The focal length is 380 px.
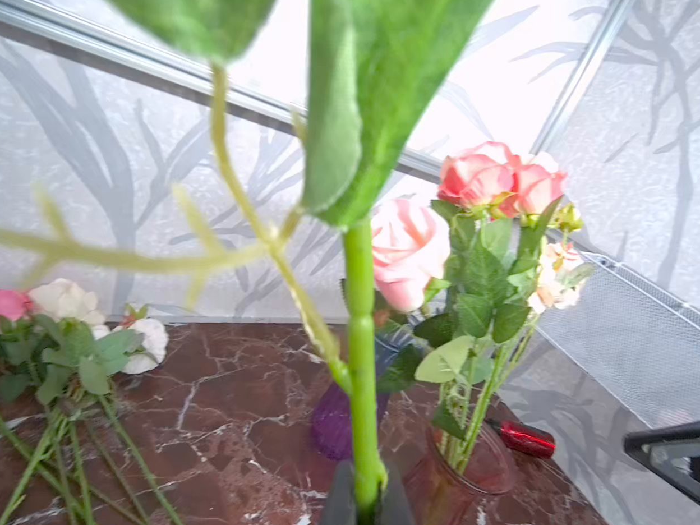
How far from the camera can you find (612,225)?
0.782 meters

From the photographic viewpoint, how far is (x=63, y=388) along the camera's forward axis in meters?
0.470

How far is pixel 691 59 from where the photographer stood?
69.4 cm

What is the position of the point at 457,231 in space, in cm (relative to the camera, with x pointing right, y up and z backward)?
(11.1, 2.9, -38.0)

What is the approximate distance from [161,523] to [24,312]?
0.303 metres

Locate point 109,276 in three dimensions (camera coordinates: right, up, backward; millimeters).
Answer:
(-393, -22, -641)

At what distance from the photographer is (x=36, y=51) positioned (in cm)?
47.1

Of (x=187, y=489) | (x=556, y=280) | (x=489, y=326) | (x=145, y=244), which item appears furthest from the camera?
(x=145, y=244)

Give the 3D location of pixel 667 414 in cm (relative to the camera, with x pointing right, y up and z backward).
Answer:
(54.9, -24.6, -61.9)

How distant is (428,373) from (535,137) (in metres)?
0.848

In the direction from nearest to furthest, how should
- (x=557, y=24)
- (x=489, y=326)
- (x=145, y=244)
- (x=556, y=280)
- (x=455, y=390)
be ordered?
(x=455, y=390), (x=489, y=326), (x=556, y=280), (x=145, y=244), (x=557, y=24)

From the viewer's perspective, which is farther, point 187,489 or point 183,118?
point 183,118

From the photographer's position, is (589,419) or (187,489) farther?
(589,419)

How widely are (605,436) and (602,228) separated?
411 mm

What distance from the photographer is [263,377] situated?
2.150ft

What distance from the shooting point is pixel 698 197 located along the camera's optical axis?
666 millimetres

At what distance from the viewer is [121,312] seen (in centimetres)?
67.9

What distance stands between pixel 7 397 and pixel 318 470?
37.6 centimetres

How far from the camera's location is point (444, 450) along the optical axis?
37.8 cm

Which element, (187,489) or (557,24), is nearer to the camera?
(187,489)

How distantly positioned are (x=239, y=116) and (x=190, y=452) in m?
0.459

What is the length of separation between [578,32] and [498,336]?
2.605 feet

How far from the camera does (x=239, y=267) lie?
0.739 meters
